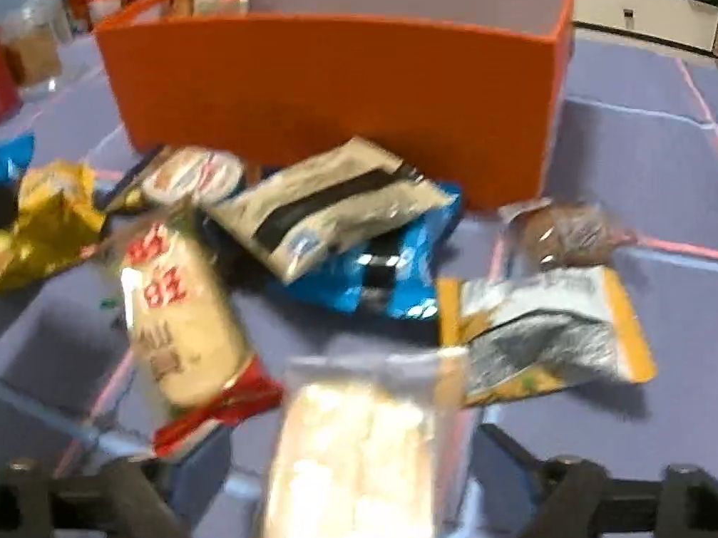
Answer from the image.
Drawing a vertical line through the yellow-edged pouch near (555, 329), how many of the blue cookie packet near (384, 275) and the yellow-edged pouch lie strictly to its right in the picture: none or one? none
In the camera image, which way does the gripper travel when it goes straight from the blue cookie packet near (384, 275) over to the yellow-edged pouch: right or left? right
